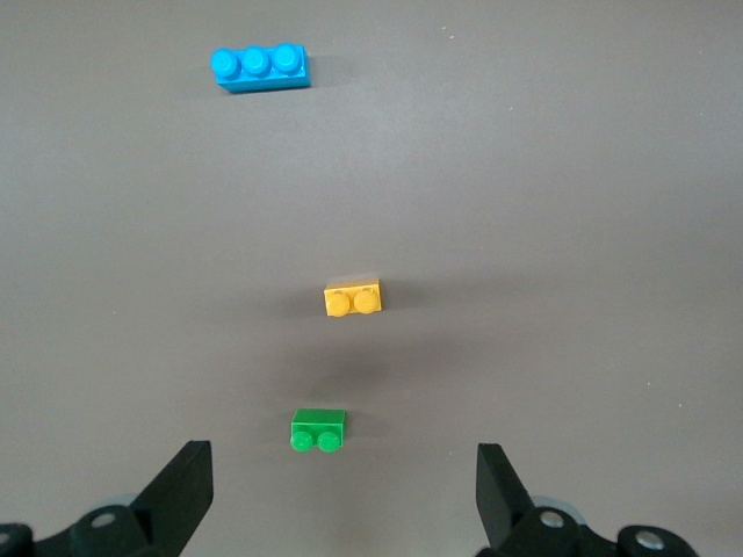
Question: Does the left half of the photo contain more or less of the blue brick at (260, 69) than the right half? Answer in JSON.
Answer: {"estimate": "more"}

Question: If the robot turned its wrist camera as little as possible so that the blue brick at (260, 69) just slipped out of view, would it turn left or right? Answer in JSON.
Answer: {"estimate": "right"}

